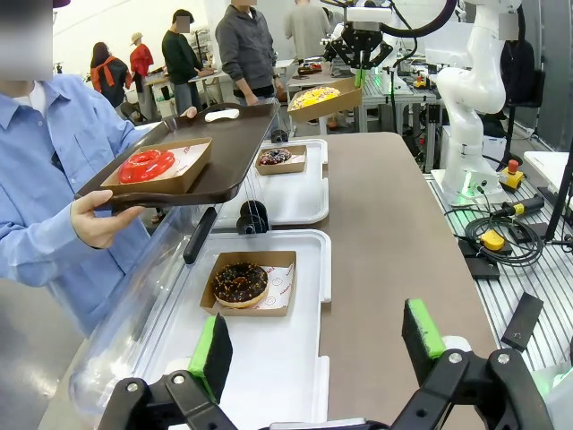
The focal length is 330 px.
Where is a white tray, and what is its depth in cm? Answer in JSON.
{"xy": [277, 382], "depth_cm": 39.0}
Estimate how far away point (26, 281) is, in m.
0.392
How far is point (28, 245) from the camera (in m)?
0.375
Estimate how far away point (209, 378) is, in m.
0.105
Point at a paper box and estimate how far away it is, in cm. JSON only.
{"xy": [275, 305], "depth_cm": 50.1}
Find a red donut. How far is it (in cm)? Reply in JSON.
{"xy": [144, 166], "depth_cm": 44.3}
